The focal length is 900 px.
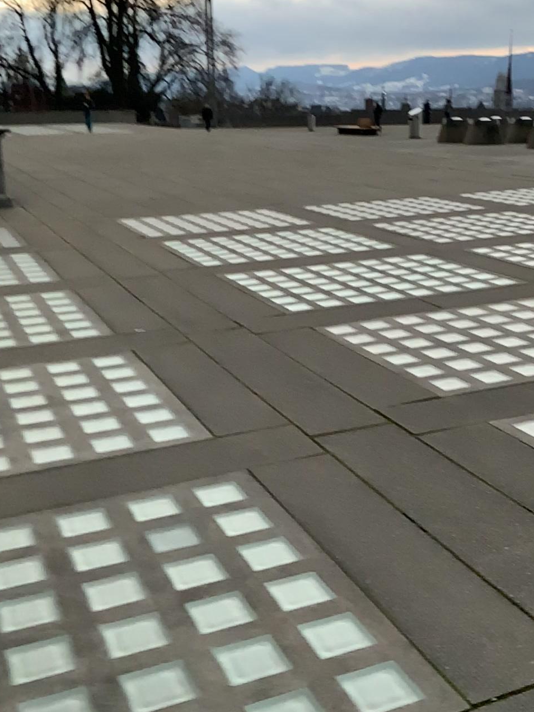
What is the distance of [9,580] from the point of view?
3.04 meters

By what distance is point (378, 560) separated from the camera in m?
3.10

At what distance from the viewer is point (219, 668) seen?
2.59 m

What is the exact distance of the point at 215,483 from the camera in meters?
3.76

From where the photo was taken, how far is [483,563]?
303 centimetres

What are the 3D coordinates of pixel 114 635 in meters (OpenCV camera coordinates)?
(-0.45, 0.83, 2.74)

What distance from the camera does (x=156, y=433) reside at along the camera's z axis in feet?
14.2

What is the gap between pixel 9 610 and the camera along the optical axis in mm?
2876

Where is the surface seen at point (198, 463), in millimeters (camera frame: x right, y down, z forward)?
(-299, 470, 3983)

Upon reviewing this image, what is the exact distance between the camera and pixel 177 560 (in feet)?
10.4

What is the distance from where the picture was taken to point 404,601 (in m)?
2.84

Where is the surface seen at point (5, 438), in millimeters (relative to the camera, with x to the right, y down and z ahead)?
(-1220, 382, 4287)
